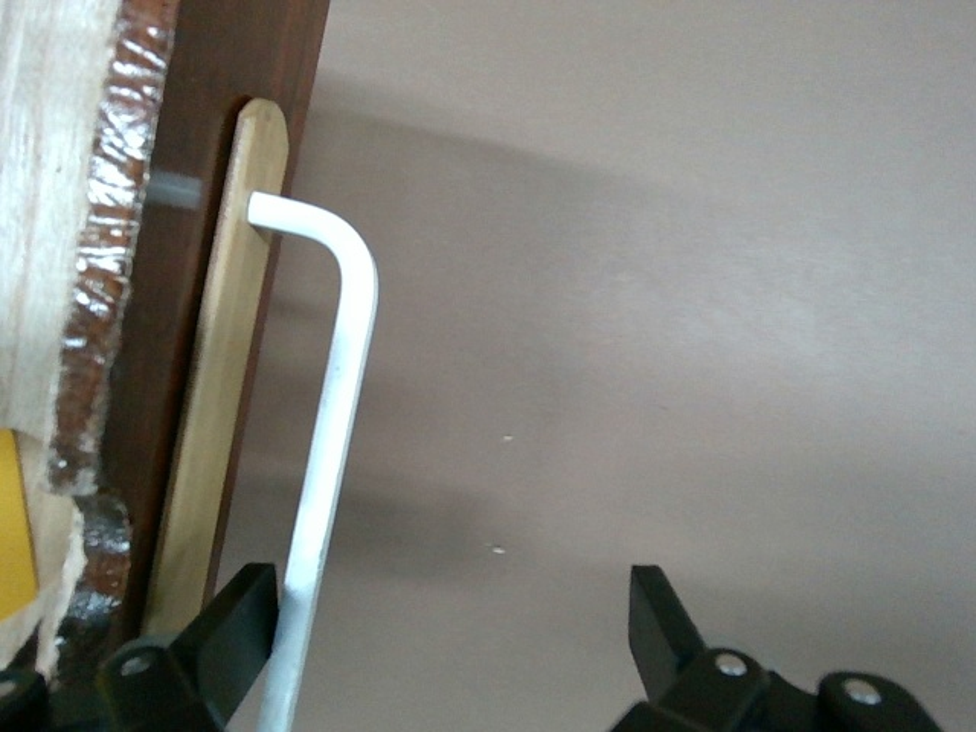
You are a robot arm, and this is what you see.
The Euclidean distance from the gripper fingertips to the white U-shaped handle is 111 mm.
